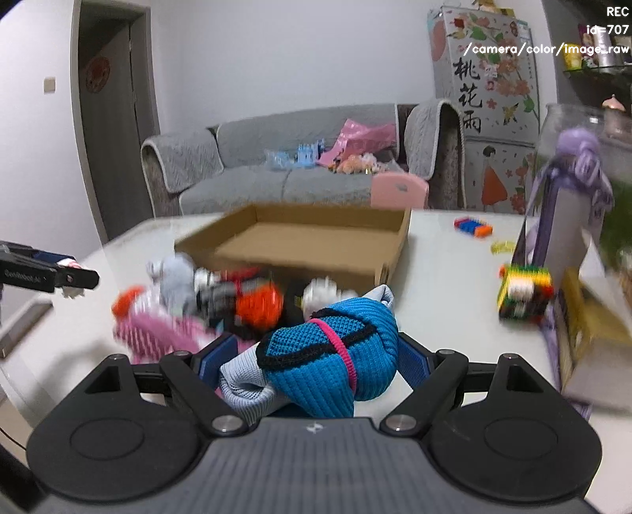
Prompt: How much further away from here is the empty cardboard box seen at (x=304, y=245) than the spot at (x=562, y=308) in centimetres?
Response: 26.3

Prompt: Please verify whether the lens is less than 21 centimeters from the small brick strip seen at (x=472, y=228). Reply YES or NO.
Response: NO

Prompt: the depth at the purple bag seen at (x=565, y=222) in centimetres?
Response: 22.7

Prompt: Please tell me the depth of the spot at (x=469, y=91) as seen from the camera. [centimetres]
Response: 104.0

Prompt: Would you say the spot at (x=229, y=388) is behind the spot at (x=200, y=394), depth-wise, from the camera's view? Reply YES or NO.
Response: YES

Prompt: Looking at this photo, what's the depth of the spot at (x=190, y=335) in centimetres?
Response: 19.9

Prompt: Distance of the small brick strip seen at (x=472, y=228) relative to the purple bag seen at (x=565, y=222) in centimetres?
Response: 23.3

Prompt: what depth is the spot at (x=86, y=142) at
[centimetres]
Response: 180.0

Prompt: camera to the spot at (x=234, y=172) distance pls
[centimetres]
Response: 167.8

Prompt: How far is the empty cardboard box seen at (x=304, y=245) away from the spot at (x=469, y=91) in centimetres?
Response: 121.7

